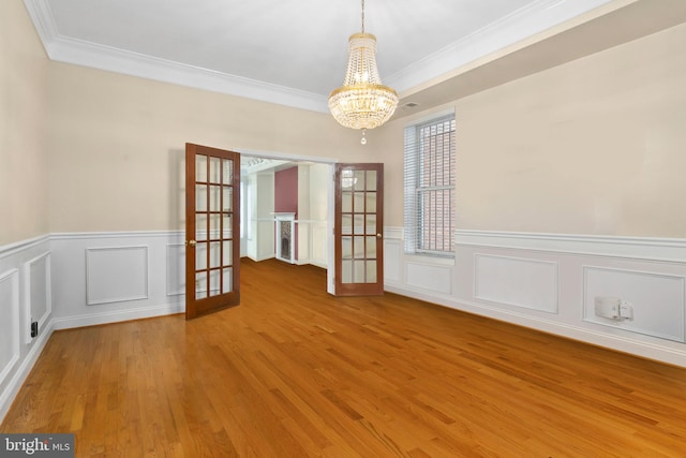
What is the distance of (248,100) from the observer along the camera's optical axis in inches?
185

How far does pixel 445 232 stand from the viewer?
4.85 m

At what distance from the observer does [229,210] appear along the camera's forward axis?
181 inches

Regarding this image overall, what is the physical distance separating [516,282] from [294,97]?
3.71m

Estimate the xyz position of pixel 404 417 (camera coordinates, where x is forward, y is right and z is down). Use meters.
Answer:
(2.05, 0.35, 1.08)

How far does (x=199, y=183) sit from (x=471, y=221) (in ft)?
10.7

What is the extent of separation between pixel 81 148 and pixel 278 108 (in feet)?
7.69

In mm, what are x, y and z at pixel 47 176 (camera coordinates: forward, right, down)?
(3512, -2904, -517)

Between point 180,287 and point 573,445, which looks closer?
point 573,445

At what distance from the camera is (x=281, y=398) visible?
2.26 m

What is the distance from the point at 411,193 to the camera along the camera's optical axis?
17.1 feet

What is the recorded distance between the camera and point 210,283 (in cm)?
434

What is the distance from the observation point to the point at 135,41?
361cm

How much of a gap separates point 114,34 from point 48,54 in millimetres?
680

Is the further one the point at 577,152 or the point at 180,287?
the point at 180,287

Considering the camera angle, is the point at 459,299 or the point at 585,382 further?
the point at 459,299

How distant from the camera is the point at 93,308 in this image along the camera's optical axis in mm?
3783

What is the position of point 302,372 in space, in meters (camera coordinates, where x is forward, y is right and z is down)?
(2.64, -0.30, 1.06)

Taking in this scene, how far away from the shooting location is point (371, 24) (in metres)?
3.28

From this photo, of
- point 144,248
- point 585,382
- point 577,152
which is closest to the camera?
point 585,382

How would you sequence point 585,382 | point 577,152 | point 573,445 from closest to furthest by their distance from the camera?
point 573,445
point 585,382
point 577,152

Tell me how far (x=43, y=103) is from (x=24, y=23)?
2.83ft

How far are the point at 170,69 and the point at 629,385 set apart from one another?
5.20 metres
